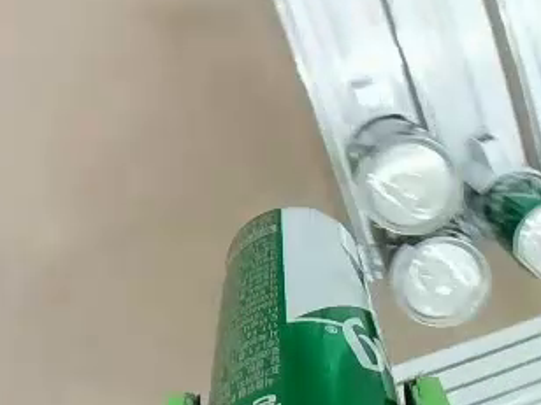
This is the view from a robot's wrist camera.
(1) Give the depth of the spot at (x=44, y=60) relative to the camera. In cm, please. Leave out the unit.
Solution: 46.3
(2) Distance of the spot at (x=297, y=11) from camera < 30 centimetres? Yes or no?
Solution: no
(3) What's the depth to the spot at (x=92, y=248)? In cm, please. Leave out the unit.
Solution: 50.1
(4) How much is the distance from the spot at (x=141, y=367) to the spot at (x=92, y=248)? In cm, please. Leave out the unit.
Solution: 11.3
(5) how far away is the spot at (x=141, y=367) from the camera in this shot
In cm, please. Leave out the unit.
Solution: 52.8
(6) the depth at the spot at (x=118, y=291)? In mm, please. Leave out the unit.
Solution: 510
